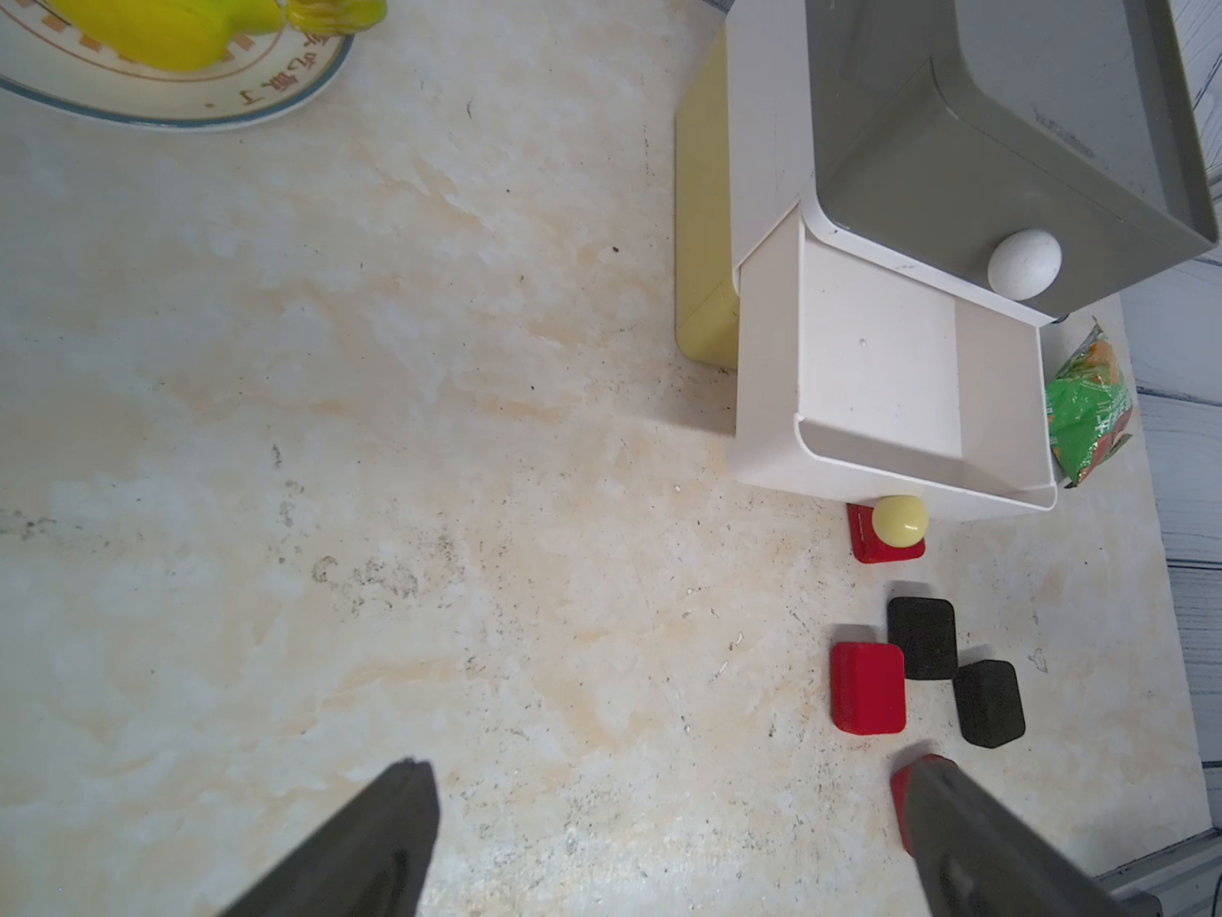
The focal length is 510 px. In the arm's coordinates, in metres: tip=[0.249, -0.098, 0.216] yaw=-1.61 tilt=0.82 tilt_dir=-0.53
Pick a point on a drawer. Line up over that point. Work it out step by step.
Drawer: pixel (937, 159)
Where the gripper would land: (483, 672)
Error right in the image ≈ 0.128 m
Error up in the image ≈ 0.190 m
Image right, in the arm's axes = (cos(yaw), sin(yaw)) = (cos(-1.61), sin(-1.61)) = (-0.039, -0.999)
Image up, in the arm's axes = (-sin(yaw), cos(yaw)) = (0.999, -0.039)
Move = error right × image right + error up × image up = 0.128 × (-0.039, -0.999) + 0.190 × (0.999, -0.039) = (0.185, -0.135) m
Target = tip + move = (0.249, -0.098) + (0.185, -0.135) = (0.434, -0.233) m
Distance to move = √(0.185² + (-0.135)²) = 0.229 m
Lined up to begin with (within 0.02 m)? 0.229 ≥ 0.02, so no
